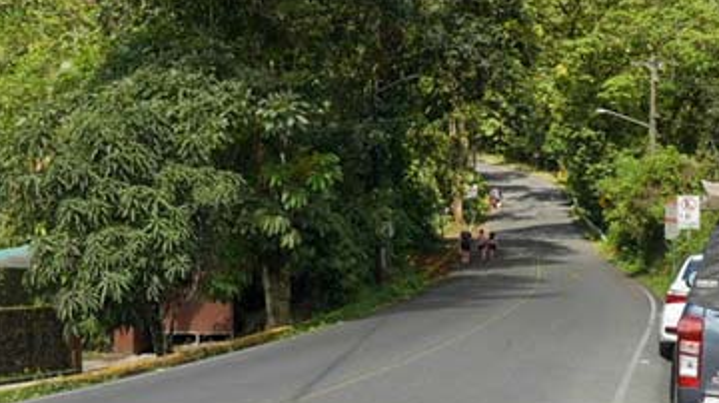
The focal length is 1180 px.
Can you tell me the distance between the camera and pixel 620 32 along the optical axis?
53318 mm

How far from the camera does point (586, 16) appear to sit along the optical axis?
5736 cm

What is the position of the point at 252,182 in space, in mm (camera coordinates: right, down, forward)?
(-2479, -449, 27377)

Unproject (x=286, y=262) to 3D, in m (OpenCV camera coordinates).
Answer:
(-1.83, 1.52, 29.70)

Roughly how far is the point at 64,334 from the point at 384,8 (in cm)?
1166

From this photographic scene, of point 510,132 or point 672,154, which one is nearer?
point 672,154

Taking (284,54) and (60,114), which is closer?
(60,114)

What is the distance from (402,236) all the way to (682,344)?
35753 millimetres

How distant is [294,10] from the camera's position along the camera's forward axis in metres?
28.4

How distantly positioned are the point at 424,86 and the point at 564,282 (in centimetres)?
848

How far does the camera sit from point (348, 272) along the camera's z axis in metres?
33.0

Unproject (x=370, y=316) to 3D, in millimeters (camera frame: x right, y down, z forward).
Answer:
(268, 2807, 29091)

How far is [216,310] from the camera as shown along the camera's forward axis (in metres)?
29.2

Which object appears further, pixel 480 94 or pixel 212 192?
pixel 480 94

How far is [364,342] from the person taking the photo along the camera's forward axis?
2073cm

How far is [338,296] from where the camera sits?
3544 cm

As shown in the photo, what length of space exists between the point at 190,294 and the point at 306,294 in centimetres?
797

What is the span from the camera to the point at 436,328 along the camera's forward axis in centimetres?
2315

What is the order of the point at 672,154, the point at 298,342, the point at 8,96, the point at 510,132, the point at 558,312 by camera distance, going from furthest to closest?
the point at 510,132, the point at 672,154, the point at 8,96, the point at 558,312, the point at 298,342

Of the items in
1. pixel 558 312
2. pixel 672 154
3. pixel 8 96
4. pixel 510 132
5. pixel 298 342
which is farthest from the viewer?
pixel 510 132

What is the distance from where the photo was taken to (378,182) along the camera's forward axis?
37.9 m

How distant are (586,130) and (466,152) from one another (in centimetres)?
632

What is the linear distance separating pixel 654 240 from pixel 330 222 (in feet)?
81.8
